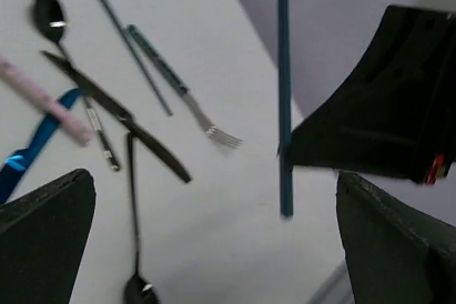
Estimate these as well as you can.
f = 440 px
What is the remaining forward travel for the fingers to reach the long black spoon at (142, 303)?
[A] 1.7 in [B] 3.1 in
A
Quick one: fingertip distance to the black knife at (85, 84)?
[A] 14.3 in [B] 7.8 in
A
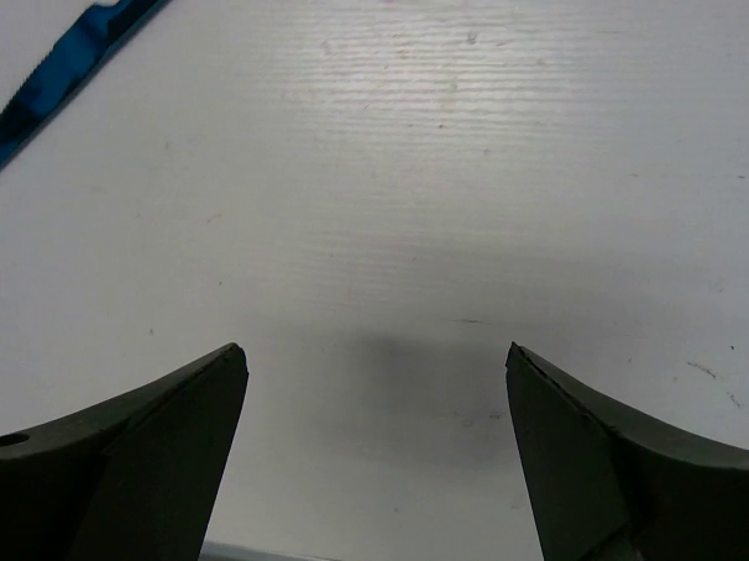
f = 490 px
What is the remaining forward travel for the fingers to reach the blue knife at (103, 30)?
[A] 3.2 in [B] 6.2 in
B
